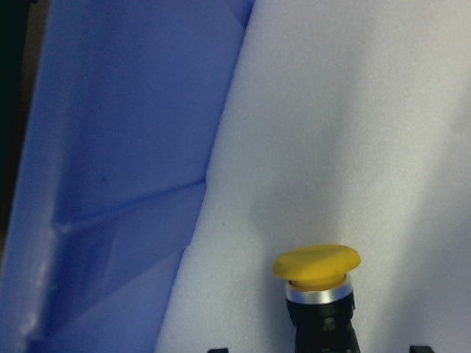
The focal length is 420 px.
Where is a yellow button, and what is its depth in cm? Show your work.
Position in the image: (316, 267)
Opposite edges: (272, 267), (354, 267)
Apparent span = 354 - 272 = 82 px
Actual span ≈ 3.5 cm
Depth = focal length × actual span / apparent span = 420 × 3.5 / 82 = 17.9 cm
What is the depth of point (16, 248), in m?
0.096
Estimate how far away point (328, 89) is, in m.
0.191
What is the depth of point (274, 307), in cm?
21.1
